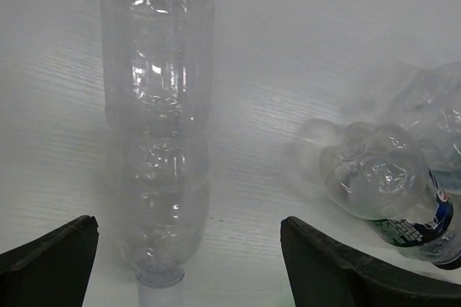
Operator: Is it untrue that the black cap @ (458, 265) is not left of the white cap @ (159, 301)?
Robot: No
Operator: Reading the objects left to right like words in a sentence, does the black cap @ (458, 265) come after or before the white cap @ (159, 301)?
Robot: After
